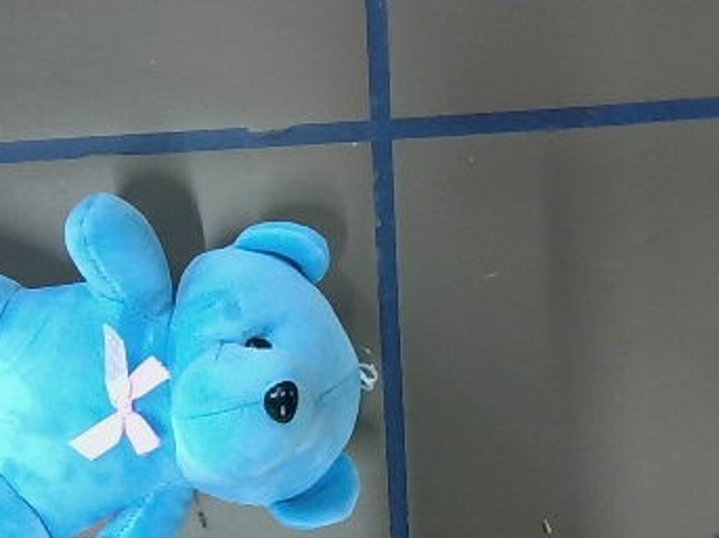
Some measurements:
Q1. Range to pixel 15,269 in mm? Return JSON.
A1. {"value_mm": 468}

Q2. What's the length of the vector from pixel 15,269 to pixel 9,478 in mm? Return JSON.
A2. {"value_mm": 107}

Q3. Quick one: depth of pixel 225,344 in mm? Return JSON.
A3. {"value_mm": 406}

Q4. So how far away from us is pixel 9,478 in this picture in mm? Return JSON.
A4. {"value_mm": 415}

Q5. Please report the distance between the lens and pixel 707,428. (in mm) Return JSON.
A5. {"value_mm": 486}

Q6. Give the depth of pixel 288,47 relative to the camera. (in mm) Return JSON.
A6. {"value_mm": 465}

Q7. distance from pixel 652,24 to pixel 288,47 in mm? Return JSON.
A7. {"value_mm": 172}

